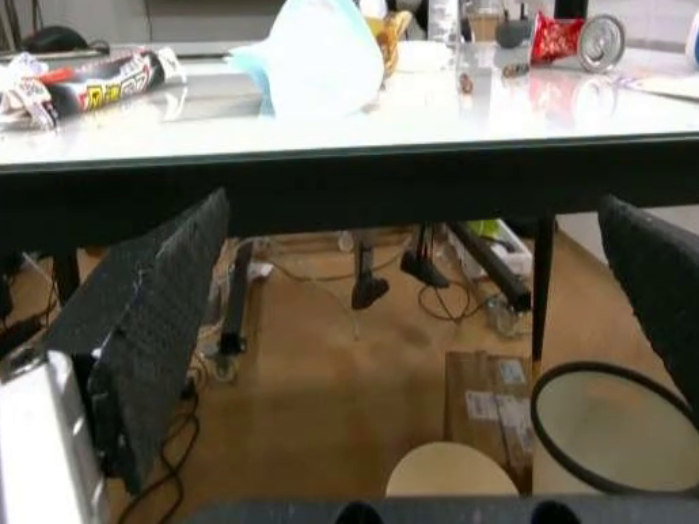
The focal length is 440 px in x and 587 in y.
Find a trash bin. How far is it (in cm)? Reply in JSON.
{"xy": [439, 469], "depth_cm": 83.4}
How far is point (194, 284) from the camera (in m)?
0.102
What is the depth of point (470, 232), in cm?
189.1
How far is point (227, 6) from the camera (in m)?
2.477
